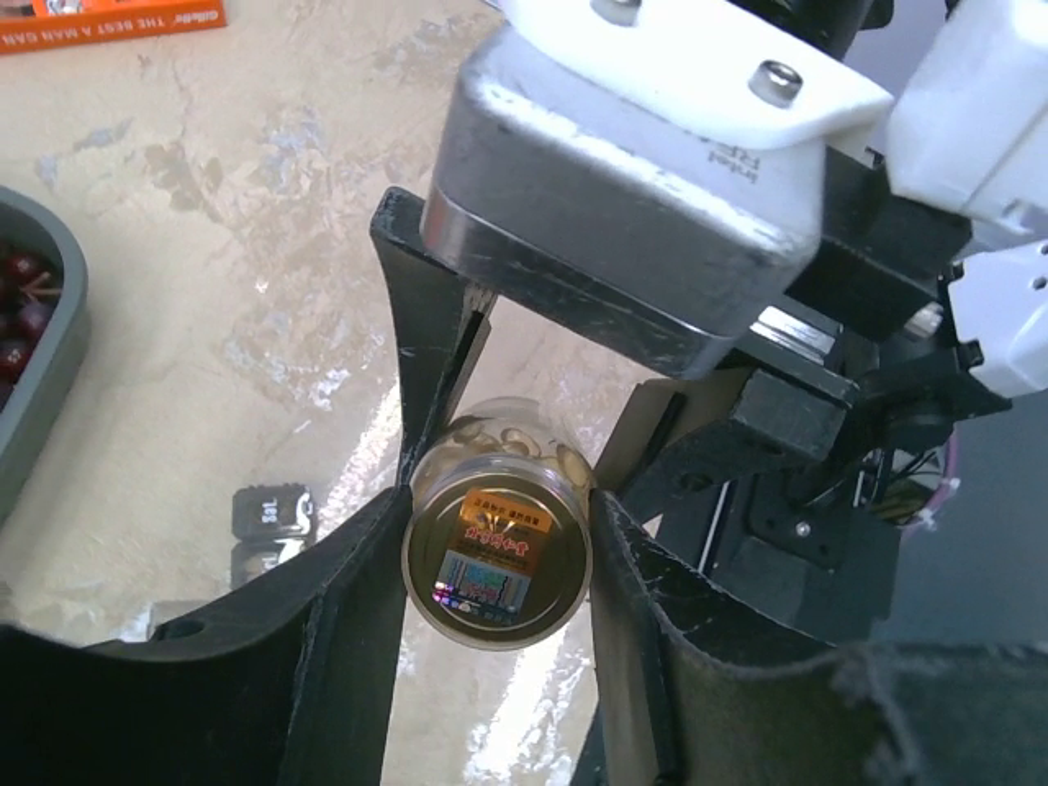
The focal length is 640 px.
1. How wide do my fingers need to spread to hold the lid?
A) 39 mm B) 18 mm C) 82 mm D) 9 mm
A)
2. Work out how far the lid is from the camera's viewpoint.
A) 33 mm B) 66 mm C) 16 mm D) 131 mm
D)
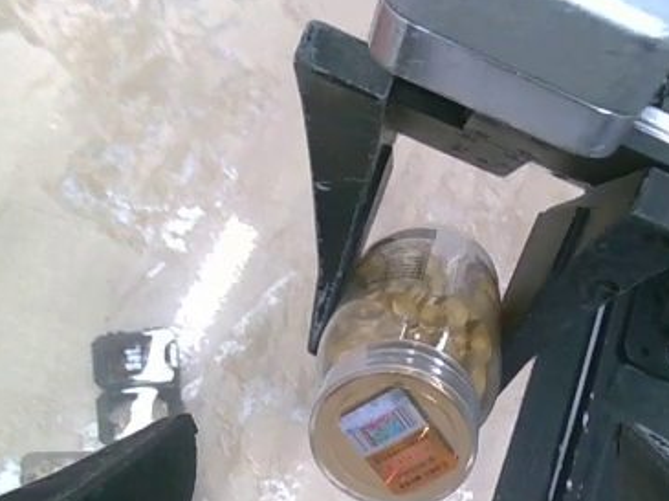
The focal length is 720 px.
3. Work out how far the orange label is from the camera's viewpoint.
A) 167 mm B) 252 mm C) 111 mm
A)
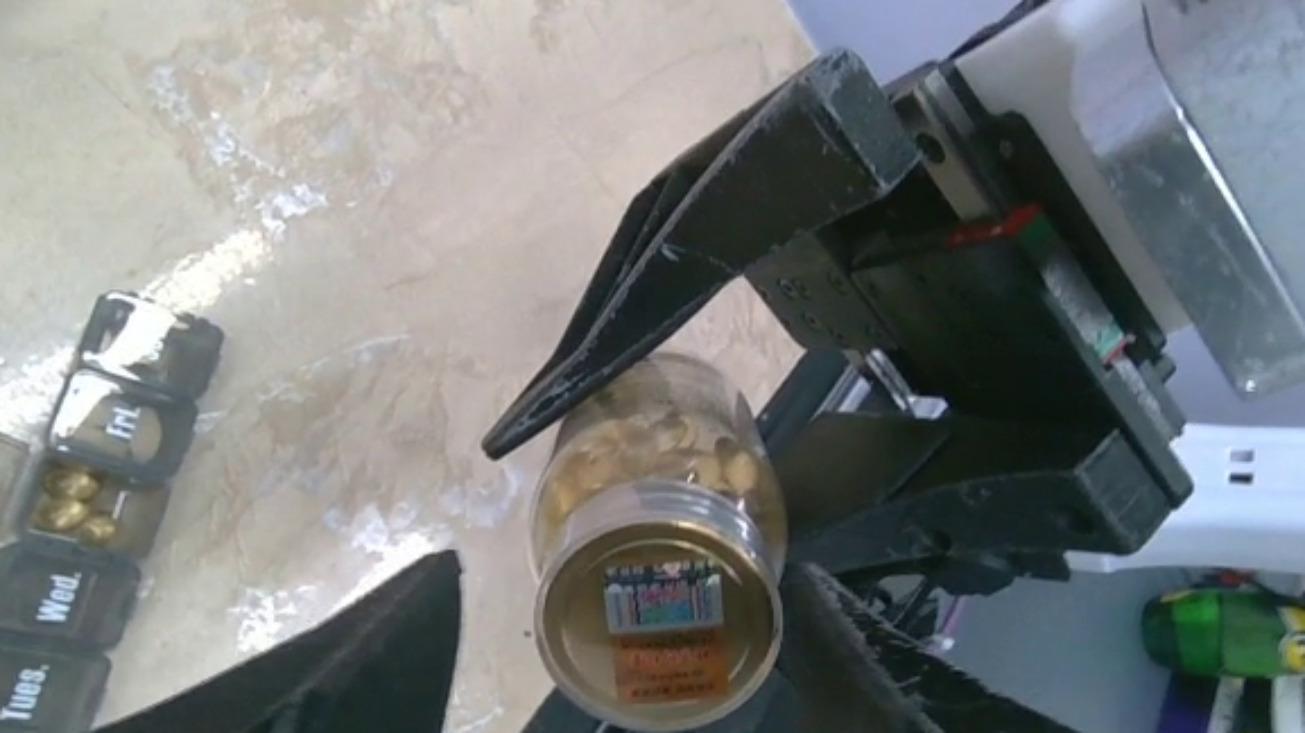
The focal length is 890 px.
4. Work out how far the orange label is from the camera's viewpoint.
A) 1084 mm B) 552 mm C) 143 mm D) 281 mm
C)
